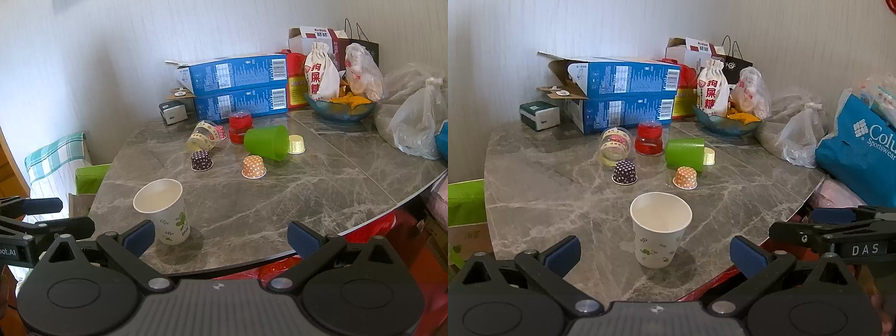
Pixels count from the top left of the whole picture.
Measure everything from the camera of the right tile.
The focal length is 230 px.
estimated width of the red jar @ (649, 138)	64 millimetres
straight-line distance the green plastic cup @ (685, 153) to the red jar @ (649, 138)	99 millimetres
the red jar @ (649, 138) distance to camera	528 millimetres
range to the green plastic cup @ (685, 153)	477 millimetres
